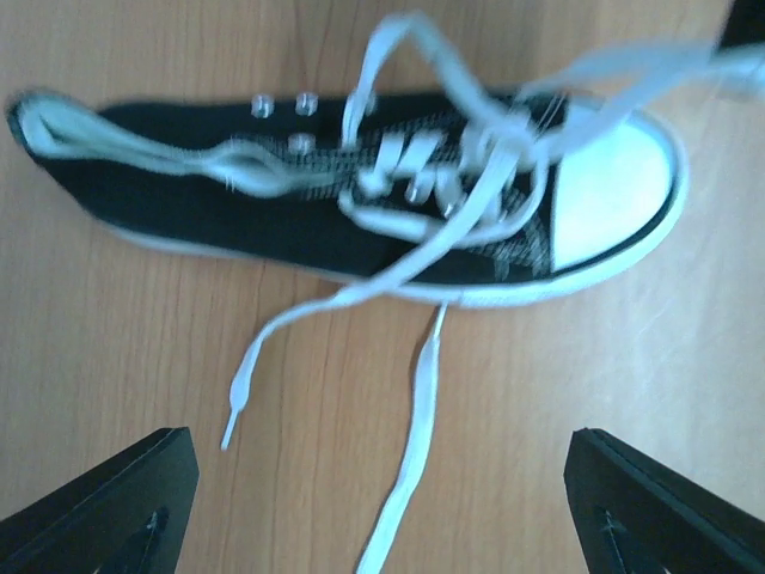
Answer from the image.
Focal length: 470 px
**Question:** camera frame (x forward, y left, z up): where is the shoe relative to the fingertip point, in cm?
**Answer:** (8.1, -3.3, 6.9)

